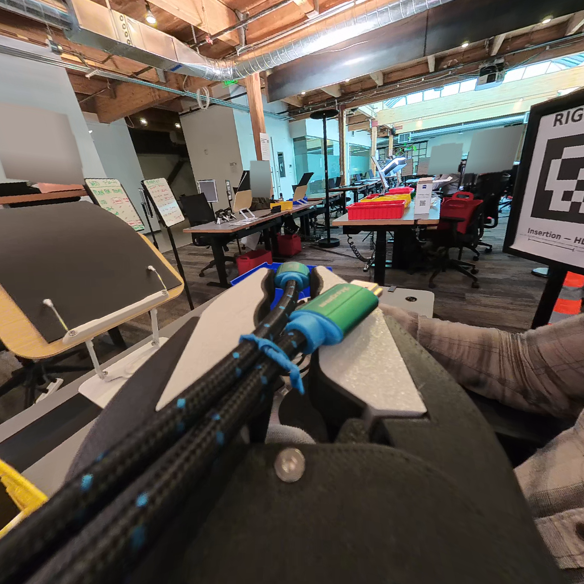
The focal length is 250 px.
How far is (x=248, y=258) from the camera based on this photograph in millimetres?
3277

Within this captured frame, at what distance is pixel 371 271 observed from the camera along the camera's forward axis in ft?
9.936

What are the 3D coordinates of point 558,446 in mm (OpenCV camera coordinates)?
(281, 162, 262)

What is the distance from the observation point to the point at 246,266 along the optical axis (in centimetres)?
316.7

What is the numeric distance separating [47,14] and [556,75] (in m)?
7.988

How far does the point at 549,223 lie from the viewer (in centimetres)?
51.8

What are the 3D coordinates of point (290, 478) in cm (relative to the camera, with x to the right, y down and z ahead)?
(0.0, 3.7, 5.0)

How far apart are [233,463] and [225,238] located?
300.6 centimetres

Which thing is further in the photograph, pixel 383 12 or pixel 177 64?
pixel 177 64

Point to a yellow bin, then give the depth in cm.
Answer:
[14,496], 33.7 cm

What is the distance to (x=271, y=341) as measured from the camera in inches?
2.95

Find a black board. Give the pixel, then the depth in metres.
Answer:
[75,262], 0.557 metres

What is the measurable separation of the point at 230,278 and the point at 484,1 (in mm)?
4330

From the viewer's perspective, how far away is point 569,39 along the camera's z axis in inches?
179.22

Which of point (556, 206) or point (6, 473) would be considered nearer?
point (6, 473)

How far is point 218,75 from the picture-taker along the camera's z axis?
12.507 ft

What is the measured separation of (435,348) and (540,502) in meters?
0.203

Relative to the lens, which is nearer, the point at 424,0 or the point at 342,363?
the point at 342,363

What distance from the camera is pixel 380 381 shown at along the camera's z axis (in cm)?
6.9

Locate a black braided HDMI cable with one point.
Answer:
(277,319)
